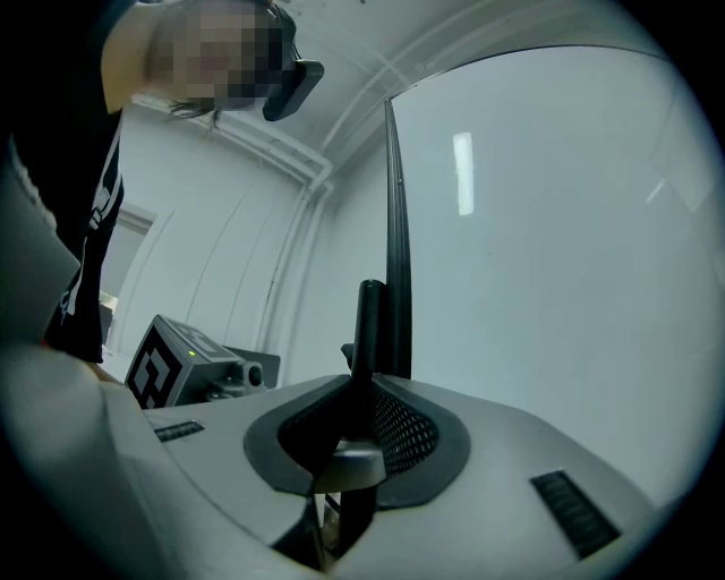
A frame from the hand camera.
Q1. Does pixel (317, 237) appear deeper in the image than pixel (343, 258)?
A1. Yes

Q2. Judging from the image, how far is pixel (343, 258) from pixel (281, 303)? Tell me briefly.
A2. 62 cm or so.

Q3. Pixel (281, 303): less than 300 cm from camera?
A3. Yes

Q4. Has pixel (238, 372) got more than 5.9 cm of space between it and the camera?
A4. Yes

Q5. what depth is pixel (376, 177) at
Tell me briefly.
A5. The camera is 141 cm from pixel (376, 177).

